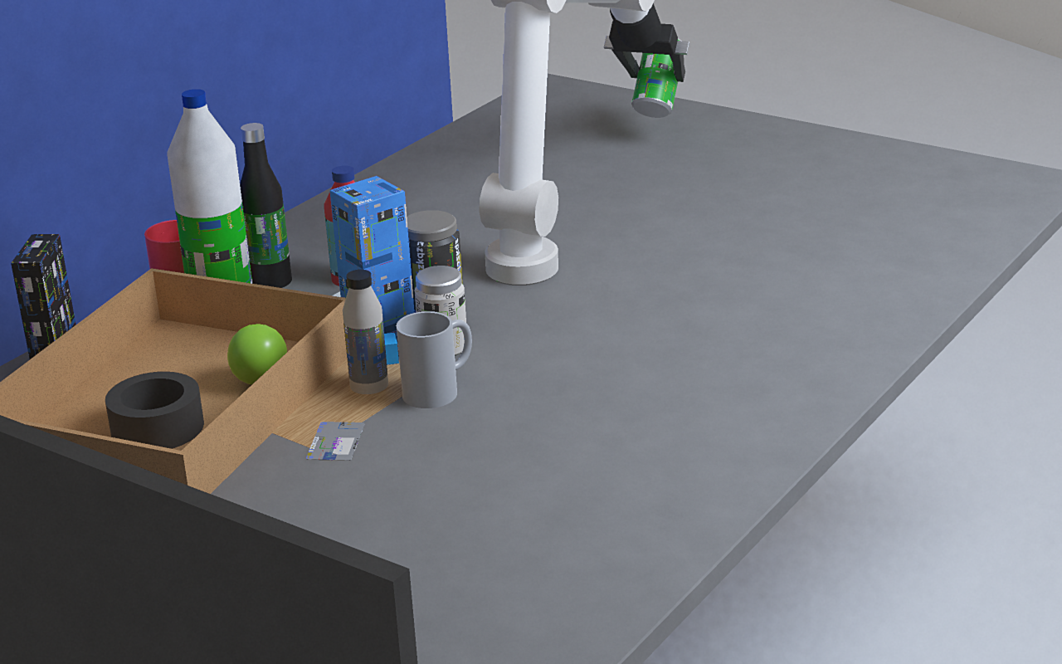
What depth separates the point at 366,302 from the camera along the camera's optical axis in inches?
85.53

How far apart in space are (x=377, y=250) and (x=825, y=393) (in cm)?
58.5

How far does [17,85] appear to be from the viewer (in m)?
2.532

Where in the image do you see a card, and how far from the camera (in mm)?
(335,441), 2124 mm

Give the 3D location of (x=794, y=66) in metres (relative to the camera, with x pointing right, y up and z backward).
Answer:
(0.804, 0.809, -5.473)

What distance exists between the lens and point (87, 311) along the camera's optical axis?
274.7 cm

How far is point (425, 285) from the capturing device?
225.0 centimetres

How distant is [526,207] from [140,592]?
1013mm

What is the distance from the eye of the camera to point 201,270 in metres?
2.378

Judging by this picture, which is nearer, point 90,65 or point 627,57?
point 90,65

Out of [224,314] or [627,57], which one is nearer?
[224,314]

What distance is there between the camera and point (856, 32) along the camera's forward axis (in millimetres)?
5733

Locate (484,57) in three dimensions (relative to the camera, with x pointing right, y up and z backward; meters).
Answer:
(-0.146, 0.867, -5.669)

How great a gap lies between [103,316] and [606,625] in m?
0.865

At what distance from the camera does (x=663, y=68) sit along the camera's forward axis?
285.2 centimetres

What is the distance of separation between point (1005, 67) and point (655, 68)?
2842 millimetres

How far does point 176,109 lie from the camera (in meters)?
2.806

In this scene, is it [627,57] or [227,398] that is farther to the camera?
[627,57]

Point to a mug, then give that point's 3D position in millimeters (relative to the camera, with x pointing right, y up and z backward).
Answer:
(430,358), at (-121, -31, -2154)
